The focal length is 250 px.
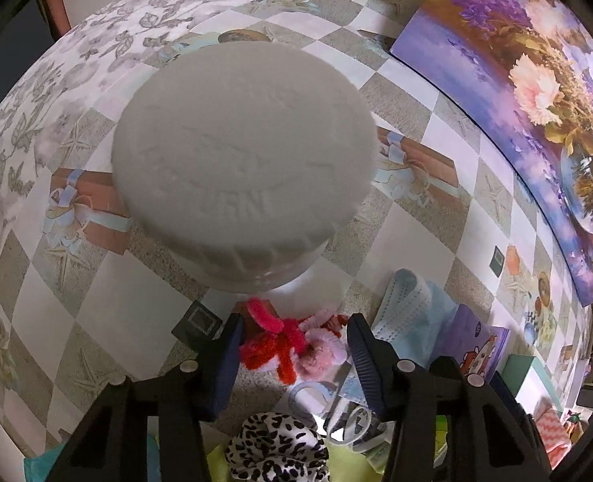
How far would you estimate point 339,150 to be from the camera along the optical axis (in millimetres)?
38

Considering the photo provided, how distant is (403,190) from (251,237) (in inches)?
6.13

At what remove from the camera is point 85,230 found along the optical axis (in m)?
0.116

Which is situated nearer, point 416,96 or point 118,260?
point 118,260

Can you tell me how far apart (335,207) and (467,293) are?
181 mm

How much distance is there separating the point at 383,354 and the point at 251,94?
0.089 m

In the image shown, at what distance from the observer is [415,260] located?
0.499 ft

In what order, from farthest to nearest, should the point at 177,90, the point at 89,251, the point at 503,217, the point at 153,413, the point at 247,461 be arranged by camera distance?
1. the point at 503,217
2. the point at 89,251
3. the point at 247,461
4. the point at 153,413
5. the point at 177,90

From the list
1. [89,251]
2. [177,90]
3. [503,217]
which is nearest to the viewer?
[177,90]

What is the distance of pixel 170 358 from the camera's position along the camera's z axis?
0.369 feet

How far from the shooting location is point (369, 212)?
0.153 meters

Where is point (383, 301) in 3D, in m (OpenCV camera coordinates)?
(0.052, 0.036, 0.140)

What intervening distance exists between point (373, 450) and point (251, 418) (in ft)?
0.298

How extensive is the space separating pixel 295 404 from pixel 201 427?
0.059 metres

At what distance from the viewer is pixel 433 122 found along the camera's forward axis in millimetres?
187

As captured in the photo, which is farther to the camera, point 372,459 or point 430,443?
point 372,459

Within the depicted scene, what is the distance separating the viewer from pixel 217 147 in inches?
1.36

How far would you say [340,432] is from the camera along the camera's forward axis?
0.119 metres

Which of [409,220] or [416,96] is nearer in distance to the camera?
[409,220]

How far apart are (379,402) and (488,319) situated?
0.552 ft

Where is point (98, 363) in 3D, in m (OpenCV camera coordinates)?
(-0.122, 0.072, 0.101)

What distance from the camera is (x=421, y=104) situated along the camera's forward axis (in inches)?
7.48

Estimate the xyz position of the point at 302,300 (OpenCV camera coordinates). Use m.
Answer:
(0.004, 0.033, 0.134)
